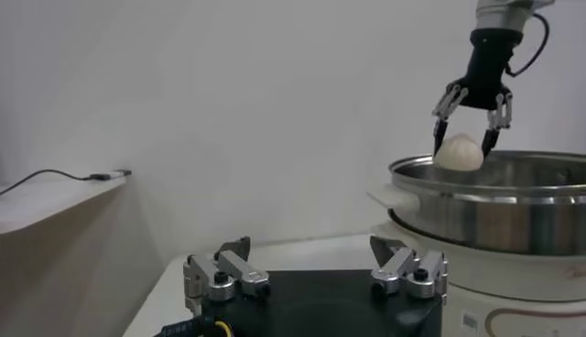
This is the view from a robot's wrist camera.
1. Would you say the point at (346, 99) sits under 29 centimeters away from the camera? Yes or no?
No
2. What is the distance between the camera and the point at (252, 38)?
67.3 centimeters
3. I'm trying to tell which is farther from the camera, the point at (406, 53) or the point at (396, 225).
The point at (406, 53)
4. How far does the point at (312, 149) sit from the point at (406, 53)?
32.1 centimeters
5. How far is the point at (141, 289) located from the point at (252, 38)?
66.4 centimeters
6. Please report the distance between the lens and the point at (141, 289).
74.8 centimeters
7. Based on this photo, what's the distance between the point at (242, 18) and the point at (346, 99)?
29.7 centimeters
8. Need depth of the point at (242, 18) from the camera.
66.3 centimeters
